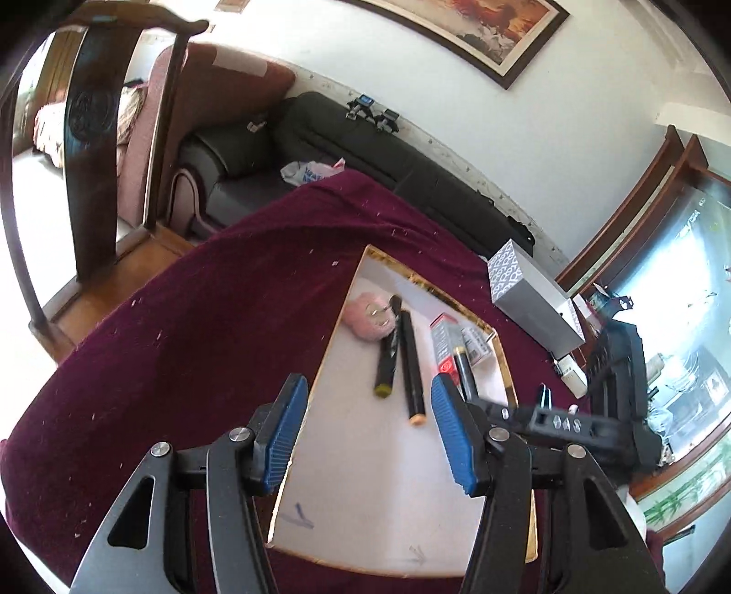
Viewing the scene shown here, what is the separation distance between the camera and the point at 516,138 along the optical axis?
1.32 m

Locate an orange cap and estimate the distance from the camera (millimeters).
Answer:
(416, 420), 226 millimeters

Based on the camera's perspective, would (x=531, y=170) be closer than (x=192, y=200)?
No

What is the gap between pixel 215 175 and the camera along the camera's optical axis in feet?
3.05

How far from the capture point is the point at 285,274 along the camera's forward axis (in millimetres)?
263

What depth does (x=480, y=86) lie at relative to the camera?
1170mm

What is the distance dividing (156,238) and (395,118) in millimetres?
1412

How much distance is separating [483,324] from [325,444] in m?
0.28

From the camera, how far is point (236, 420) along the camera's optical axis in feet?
0.51

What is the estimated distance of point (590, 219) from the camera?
4.834ft

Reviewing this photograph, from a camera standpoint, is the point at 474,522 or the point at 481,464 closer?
the point at 481,464

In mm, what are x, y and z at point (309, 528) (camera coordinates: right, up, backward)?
(-34, -130, -127)

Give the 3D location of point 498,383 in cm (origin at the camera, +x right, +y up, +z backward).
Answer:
(17.1, -9.4, -32.5)

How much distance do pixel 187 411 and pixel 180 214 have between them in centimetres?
128.8

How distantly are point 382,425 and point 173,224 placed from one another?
1.38 metres

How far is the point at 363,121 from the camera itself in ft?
4.24

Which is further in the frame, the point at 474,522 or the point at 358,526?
the point at 474,522

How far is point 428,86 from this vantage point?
4.054 feet
